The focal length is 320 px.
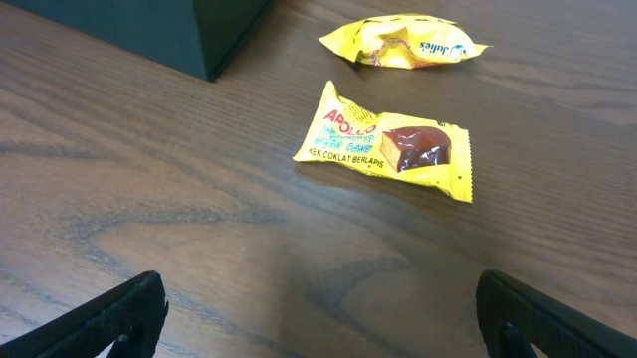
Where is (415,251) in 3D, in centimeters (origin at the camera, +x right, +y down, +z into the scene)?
(5.9, 4.4, 19.2)

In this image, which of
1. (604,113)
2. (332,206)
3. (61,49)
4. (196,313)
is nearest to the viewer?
(196,313)

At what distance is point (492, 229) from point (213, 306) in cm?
17.3

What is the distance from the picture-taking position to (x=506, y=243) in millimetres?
202

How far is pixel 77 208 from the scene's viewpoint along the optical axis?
0.576 ft

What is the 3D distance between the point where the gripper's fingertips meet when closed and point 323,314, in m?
0.082

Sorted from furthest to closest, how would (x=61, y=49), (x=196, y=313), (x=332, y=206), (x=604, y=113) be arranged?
(x=604, y=113)
(x=61, y=49)
(x=332, y=206)
(x=196, y=313)

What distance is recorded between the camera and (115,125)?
0.664 feet

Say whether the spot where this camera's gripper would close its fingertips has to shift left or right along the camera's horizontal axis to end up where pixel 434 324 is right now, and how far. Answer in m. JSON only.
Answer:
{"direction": "right", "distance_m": 0.064}

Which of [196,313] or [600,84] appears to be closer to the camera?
[196,313]

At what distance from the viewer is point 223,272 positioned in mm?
171

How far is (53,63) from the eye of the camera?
0.715 feet

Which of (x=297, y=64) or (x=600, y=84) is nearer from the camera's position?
(x=297, y=64)

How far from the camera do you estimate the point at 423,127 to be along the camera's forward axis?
0.200m

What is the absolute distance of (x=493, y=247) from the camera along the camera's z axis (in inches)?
7.87

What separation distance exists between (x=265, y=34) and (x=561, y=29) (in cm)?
29.7

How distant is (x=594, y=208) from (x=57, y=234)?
337 mm

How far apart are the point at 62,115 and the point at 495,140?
0.297m

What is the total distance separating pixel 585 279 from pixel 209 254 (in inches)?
8.94

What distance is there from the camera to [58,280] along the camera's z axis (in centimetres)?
15.8

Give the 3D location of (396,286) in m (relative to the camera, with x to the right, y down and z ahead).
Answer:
(0.045, 0.061, 0.180)

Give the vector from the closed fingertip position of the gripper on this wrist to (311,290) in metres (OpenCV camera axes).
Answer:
(-0.002, 0.026, 0.078)

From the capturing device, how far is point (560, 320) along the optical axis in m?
0.064

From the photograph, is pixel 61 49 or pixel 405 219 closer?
pixel 405 219

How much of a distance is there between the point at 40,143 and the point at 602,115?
416 millimetres

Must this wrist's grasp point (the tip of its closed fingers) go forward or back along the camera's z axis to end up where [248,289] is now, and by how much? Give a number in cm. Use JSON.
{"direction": "forward", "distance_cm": 7.4}

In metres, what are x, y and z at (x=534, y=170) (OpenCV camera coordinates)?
(0.160, -0.005, 0.233)
